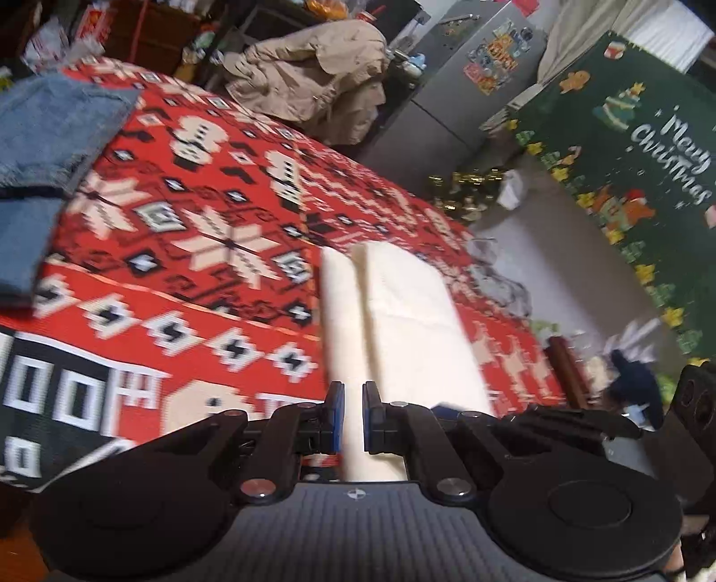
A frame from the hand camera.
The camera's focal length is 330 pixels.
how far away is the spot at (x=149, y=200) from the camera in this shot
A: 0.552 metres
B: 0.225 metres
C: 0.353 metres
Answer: B
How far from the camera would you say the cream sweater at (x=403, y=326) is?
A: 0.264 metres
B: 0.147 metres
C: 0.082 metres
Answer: A
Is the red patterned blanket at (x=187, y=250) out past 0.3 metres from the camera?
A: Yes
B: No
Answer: B
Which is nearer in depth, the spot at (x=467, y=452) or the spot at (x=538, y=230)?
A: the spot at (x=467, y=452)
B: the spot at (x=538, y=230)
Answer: A
